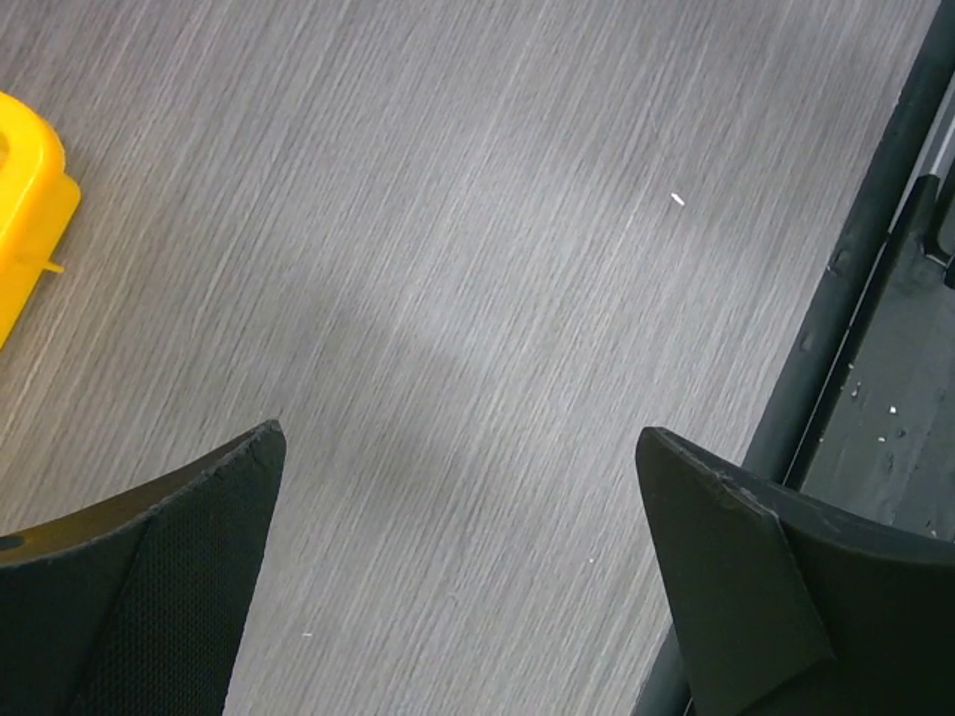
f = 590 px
sideways move needed to align with the dark rail at x=866, y=284? (Unit: centimeters) -> I'd say 23.0 centimeters to the right.
how far forward along the tool axis is the dark rail at x=866, y=284 relative to the finger tips
(Unit: centimeters) -> 16.7 centimeters or so.
